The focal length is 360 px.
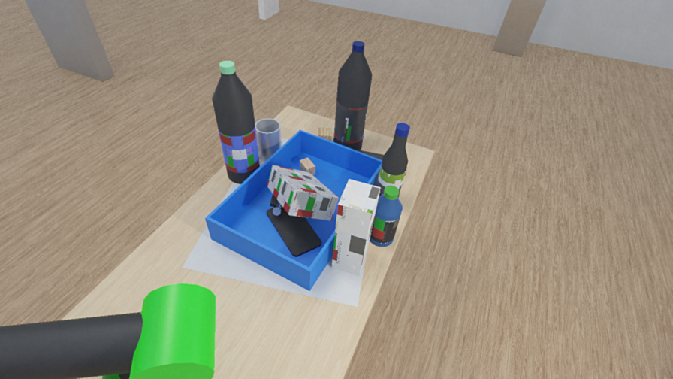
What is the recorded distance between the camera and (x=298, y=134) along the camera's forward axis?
99.6cm

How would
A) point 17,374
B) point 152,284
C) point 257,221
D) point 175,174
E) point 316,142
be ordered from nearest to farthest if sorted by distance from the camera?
point 17,374
point 152,284
point 257,221
point 316,142
point 175,174

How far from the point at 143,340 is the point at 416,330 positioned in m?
1.172

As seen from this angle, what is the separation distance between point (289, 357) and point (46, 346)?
0.373 meters

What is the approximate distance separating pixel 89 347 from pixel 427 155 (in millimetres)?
927

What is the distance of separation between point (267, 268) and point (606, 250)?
5.590ft

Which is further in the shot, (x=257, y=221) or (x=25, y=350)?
(x=257, y=221)

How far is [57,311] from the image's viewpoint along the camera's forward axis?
4.332 feet

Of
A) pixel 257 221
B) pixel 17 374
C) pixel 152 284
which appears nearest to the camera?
pixel 17 374

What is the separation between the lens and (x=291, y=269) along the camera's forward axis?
0.716 metres

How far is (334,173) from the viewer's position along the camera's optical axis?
0.993 m

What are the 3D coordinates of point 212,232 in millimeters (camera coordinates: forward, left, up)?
(788, 274, -95)

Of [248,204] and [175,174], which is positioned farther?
[175,174]

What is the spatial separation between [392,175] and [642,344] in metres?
1.335

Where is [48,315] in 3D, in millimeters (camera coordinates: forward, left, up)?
(1309, 1053, -460)

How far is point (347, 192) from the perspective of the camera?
658mm

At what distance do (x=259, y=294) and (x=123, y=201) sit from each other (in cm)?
132.4

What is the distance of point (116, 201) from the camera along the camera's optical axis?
1714 mm

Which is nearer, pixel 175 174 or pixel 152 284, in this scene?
pixel 152 284

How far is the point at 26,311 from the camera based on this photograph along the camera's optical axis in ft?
4.308

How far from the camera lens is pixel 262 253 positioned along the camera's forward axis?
2.403 feet

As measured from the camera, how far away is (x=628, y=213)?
1882 millimetres

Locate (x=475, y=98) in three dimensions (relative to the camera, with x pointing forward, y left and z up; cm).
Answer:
(262.4, -101.6, 66.3)
